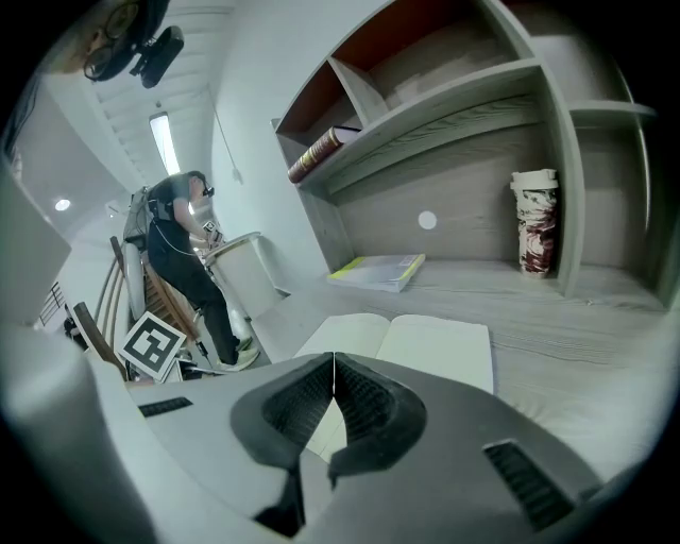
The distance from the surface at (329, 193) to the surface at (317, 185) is 5.6 centimetres.
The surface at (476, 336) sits 16.4 centimetres from the camera.
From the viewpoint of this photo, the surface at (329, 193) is 54.3 centimetres away.
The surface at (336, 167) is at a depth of 40.1 centimetres.
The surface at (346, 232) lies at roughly 59.6 centimetres from the camera.
